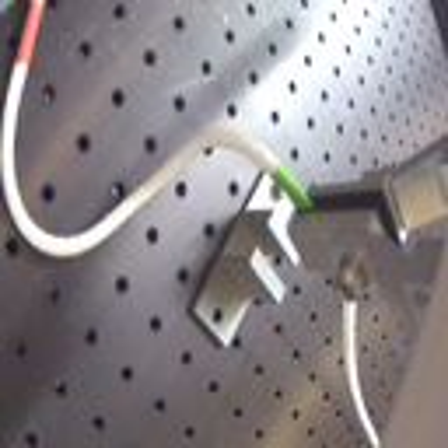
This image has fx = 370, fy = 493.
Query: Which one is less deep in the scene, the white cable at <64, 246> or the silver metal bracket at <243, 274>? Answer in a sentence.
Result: That would be the white cable.
